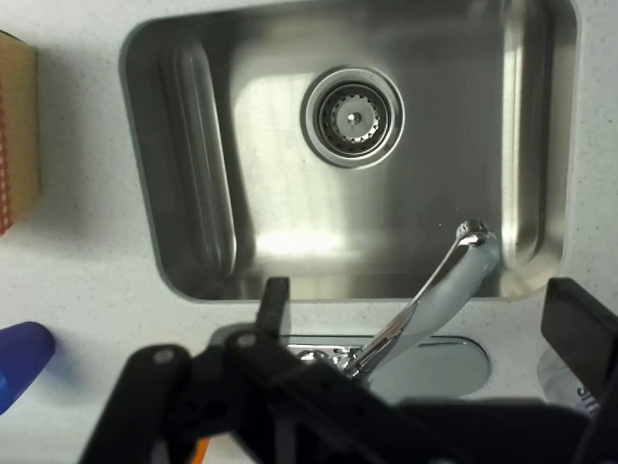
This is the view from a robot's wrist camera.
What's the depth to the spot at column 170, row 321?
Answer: In this image, the depth of the spot at column 170, row 321 is roughly 49.7 cm.
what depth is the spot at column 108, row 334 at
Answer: Along the camera's viewing axis, the spot at column 108, row 334 is 51.7 cm out.
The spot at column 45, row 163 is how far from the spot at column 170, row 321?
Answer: distance from the spot at column 170, row 321 to the spot at column 45, row 163 is roughly 19.9 cm
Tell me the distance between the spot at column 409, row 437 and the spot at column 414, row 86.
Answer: The Euclidean distance from the spot at column 409, row 437 to the spot at column 414, row 86 measures 50.7 cm.
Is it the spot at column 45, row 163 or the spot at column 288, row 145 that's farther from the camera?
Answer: As for the spot at column 45, row 163 and the spot at column 288, row 145, the farther away is the spot at column 288, row 145.
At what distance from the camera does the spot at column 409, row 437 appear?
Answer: In this image, the depth of the spot at column 409, row 437 is roughly 7.5 cm.
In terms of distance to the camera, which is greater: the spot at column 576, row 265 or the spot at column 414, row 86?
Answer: Of the spot at column 576, row 265 and the spot at column 414, row 86, the one sitting further away is the spot at column 414, row 86.
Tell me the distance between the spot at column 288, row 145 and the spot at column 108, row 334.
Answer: The distance separating the spot at column 288, row 145 and the spot at column 108, row 334 is roughly 29.6 cm.
